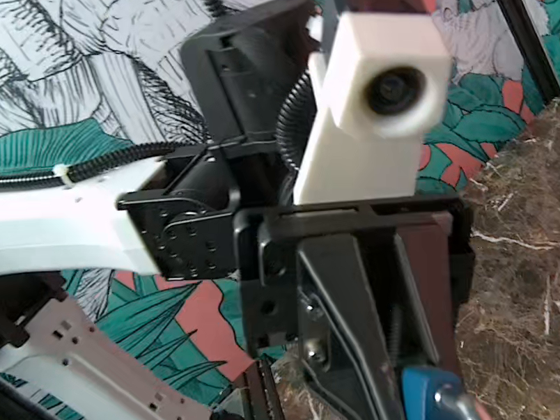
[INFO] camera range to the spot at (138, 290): 80.4 cm
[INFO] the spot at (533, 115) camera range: 86.6 cm
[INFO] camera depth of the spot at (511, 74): 83.7 cm
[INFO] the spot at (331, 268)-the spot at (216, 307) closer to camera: the spot at (331, 268)
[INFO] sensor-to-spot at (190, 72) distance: 25.7 cm
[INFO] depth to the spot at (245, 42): 22.5 cm
